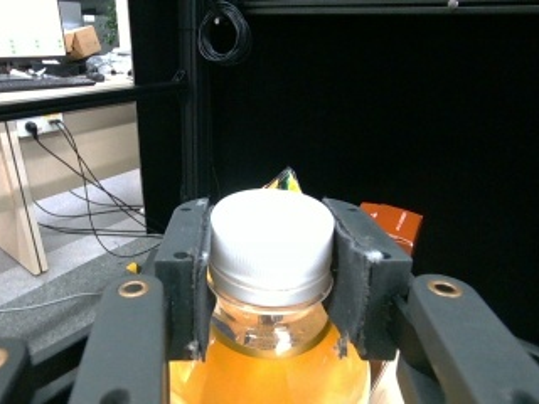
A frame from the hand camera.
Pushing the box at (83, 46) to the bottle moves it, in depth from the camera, closer
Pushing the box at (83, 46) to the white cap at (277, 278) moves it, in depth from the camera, closer
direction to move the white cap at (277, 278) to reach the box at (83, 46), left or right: left
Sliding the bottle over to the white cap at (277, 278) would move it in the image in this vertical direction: up.
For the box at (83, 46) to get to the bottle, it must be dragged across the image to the right.
